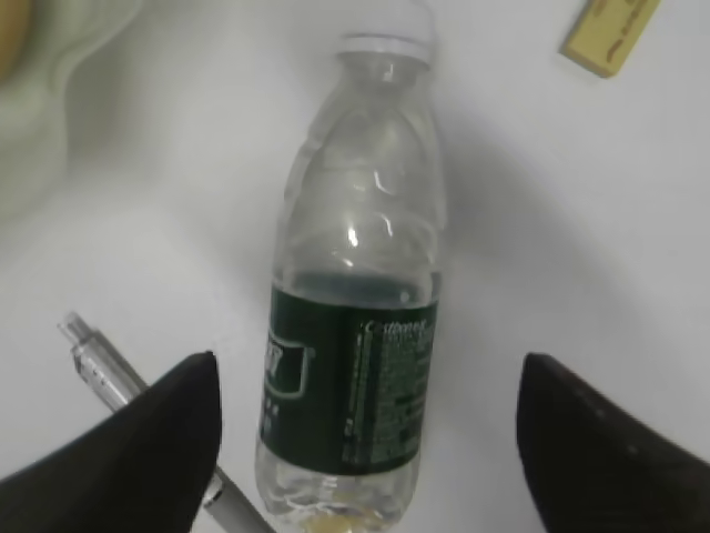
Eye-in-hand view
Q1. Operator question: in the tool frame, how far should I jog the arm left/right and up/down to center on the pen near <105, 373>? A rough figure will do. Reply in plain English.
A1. To center the pen near <105, 373> on the tool axis, the gripper moves 10cm to the left and 5cm down.

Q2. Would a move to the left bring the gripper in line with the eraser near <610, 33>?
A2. no

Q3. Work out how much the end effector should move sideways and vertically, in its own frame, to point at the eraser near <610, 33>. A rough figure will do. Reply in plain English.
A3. It's 9cm to the right and 7cm up in the gripper's frame.

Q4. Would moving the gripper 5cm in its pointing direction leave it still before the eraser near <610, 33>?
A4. yes

